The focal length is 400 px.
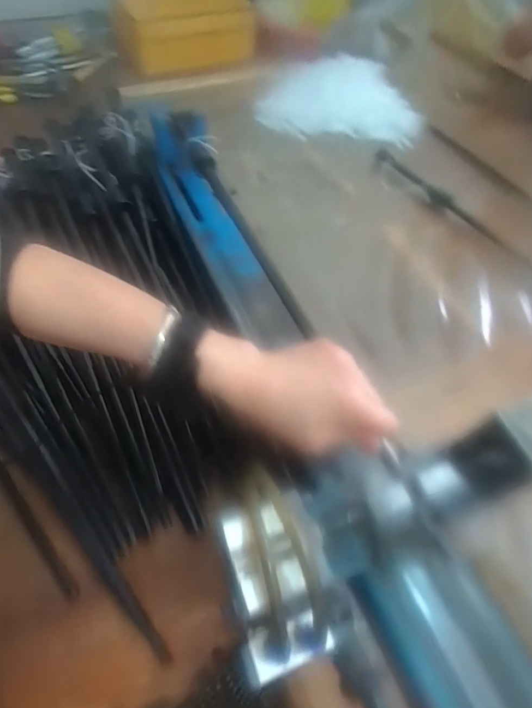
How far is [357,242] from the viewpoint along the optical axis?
25.56 inches

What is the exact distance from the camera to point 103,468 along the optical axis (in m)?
0.38

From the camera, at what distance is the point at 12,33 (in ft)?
2.52

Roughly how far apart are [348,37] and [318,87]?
17.7 cm

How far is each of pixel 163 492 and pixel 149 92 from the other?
877 mm

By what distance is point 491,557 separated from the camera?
405mm

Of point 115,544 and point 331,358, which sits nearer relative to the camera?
point 331,358

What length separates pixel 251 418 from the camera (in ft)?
0.97

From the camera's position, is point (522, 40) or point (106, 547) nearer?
point (106, 547)

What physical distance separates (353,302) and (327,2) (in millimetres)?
815

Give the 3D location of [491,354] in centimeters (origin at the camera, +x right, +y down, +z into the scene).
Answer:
(28.7, 0.1, 54.5)

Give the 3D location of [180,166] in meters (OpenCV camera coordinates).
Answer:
(-0.121, -0.258, 0.551)

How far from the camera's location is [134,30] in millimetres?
763

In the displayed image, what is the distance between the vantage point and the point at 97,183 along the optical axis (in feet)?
1.68

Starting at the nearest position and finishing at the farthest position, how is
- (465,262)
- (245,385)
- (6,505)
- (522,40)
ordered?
(245,385) → (6,505) → (465,262) → (522,40)

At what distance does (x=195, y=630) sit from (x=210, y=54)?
3.431 feet

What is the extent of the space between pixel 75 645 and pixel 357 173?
749 millimetres

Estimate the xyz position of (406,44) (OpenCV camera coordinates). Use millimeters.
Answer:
(305, -685, 932)

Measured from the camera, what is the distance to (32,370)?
0.36 metres

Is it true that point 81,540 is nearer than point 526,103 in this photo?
Yes

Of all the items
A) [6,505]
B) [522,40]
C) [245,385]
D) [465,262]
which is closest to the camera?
[245,385]

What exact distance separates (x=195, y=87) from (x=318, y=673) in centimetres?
105.2

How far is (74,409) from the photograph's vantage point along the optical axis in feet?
1.24
